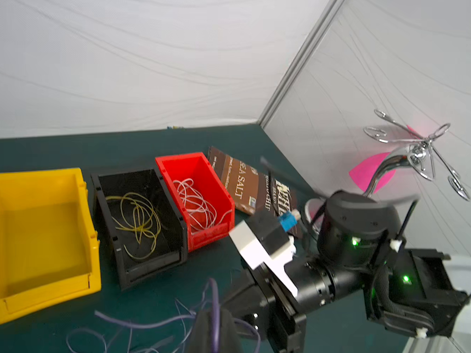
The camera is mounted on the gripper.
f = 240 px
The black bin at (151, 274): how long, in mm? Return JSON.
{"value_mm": 179}
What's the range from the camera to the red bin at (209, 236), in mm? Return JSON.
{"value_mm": 465}
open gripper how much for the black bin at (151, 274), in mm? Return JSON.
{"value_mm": 118}
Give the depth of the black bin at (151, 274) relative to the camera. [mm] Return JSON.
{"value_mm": 383}
